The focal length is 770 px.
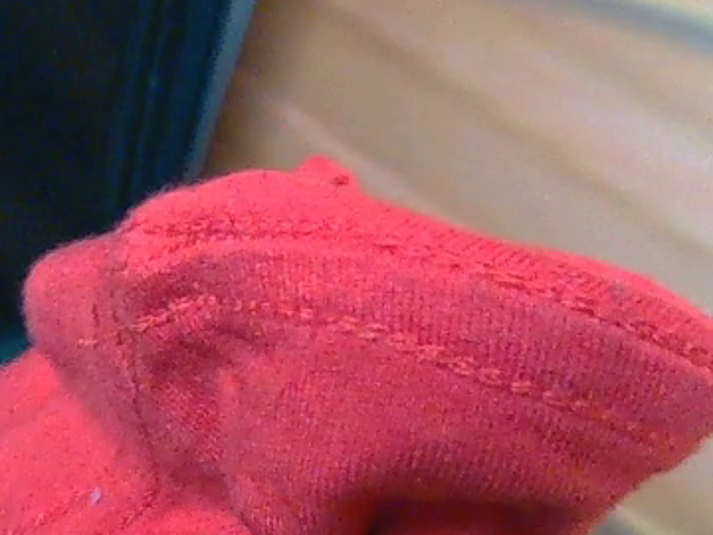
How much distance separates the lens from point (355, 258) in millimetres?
78

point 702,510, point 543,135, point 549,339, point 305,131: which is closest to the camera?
point 549,339

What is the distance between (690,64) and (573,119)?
0.052 m

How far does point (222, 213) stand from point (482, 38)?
311 millimetres

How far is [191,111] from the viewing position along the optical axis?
40.4 centimetres

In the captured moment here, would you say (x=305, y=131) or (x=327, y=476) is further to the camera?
(x=305, y=131)

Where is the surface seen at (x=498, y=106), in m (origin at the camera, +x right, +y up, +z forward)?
(0.067, 0.076, 0.368)

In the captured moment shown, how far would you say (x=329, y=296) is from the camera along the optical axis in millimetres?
78

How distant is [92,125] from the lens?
369mm

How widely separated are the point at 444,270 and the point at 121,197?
0.357 meters

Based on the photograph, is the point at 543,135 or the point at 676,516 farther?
the point at 543,135

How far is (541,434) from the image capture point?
0.241 ft

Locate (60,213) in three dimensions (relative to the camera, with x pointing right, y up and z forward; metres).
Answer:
(-0.148, 0.027, 0.380)

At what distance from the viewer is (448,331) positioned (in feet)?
0.242

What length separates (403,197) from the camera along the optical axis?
15.74 inches

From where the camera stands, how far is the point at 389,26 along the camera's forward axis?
0.401 meters

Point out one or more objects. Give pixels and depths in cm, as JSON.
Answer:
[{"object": "red garment", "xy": [403, 371], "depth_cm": 7.5}]

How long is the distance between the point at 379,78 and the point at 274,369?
0.343 m
